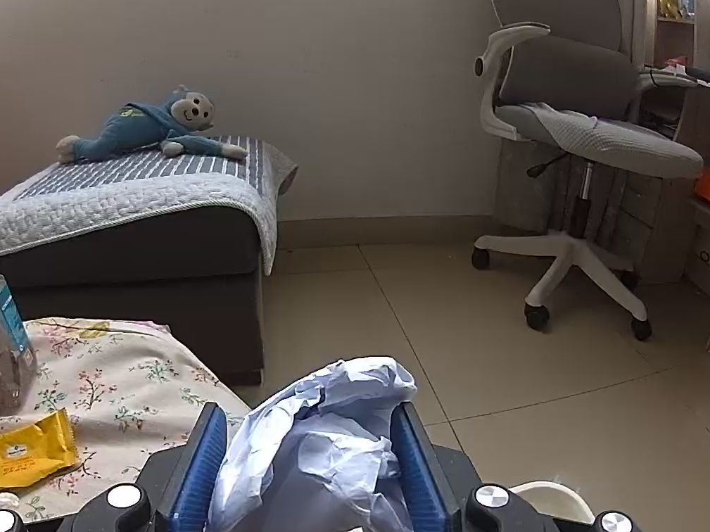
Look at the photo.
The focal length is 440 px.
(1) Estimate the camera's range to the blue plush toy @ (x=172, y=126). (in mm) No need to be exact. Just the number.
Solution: 837
